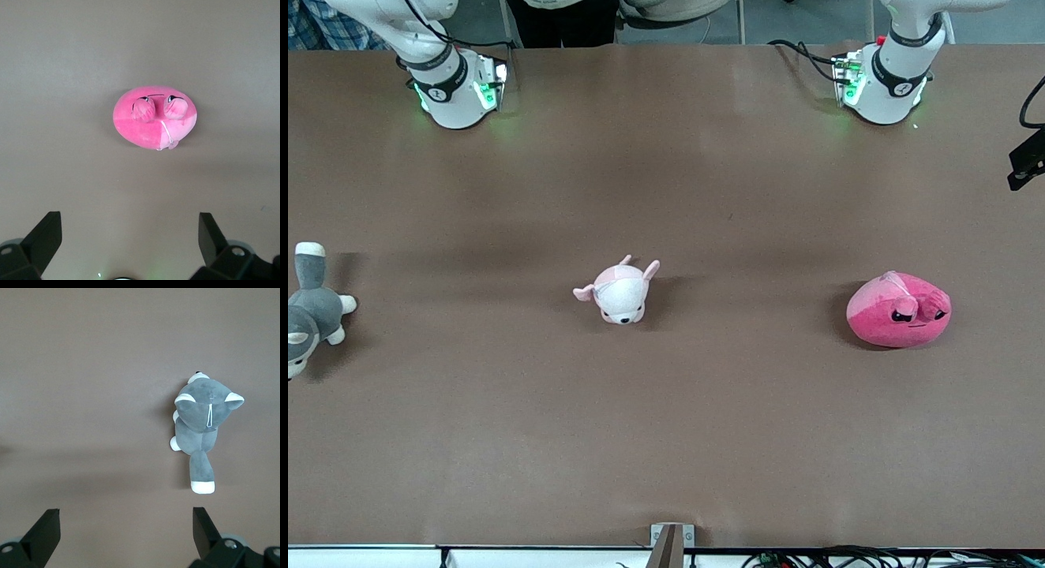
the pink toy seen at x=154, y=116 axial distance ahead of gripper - 32 cm
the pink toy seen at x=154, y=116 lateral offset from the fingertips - right 3 cm
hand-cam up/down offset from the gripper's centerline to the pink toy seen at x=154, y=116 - up 8 cm
